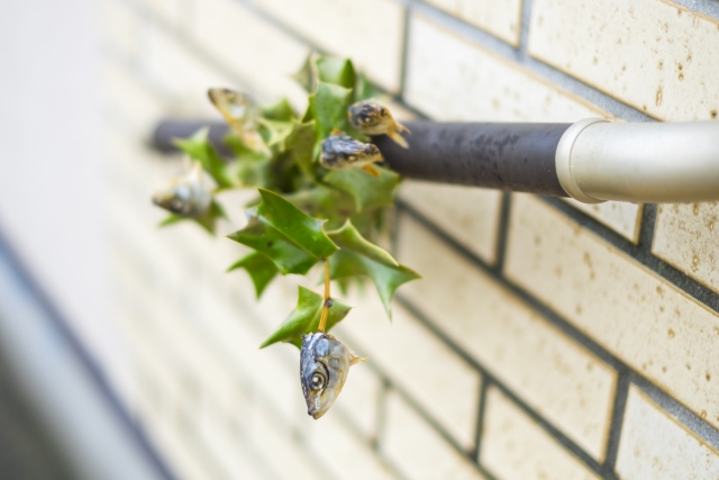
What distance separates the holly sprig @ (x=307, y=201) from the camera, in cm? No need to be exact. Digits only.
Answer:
68
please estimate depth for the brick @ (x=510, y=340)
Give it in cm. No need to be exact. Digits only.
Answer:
71
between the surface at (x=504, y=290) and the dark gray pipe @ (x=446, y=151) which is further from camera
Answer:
surface at (x=504, y=290)
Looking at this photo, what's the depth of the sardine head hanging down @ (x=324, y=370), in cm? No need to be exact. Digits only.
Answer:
53
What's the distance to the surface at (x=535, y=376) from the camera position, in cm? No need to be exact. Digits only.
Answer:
70
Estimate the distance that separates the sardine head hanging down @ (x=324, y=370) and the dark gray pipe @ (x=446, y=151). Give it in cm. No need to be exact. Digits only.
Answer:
14
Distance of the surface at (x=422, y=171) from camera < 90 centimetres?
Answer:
yes
